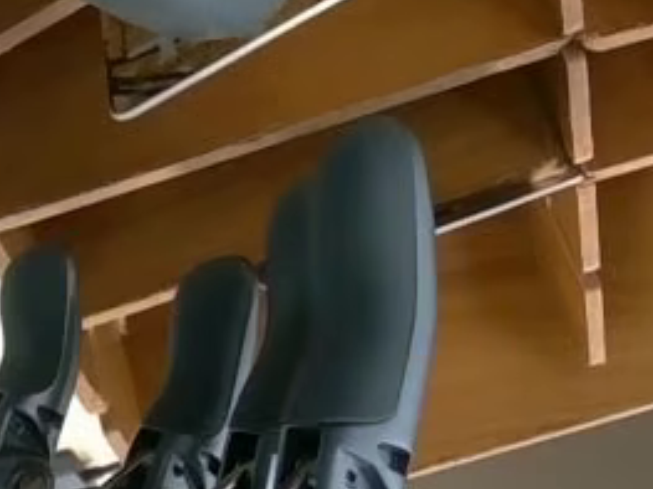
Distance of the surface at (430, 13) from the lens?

6.8 inches

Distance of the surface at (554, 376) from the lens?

8.8 inches

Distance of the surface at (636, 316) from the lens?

9.0 inches

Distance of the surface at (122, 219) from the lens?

7.6 inches

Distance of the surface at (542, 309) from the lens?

9.1 inches

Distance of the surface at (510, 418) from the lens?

8.7 inches

